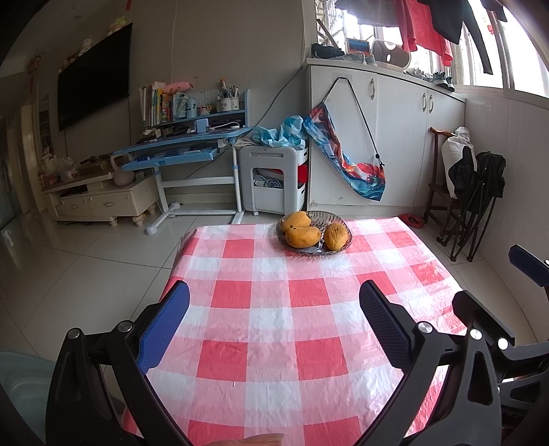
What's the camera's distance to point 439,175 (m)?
I'd say 1.136 metres.
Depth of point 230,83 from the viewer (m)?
Its depth is about 1.181 metres.
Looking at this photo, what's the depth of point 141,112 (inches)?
42.9 inches or so.
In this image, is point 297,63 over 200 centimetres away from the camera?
no
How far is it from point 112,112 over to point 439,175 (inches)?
That's roughly 104.1 inches.
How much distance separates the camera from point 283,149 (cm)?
The camera is 109.9 centimetres from point 283,149.
